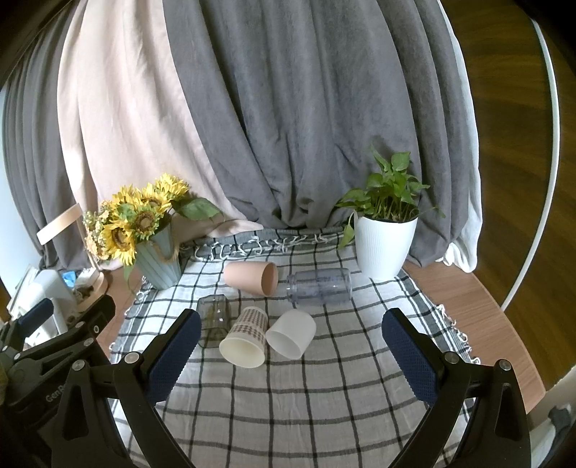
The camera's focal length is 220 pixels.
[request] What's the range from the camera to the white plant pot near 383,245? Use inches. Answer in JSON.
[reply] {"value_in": 16.1}
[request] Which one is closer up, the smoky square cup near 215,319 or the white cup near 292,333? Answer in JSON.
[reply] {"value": "white cup"}
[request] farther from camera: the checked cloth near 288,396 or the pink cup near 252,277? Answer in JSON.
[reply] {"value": "pink cup"}
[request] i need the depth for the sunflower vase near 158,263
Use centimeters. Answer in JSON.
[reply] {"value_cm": 45.8}
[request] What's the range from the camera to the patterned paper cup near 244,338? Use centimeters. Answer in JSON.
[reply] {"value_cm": 29.6}
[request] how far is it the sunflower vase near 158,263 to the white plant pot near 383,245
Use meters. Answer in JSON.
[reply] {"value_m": 0.500}
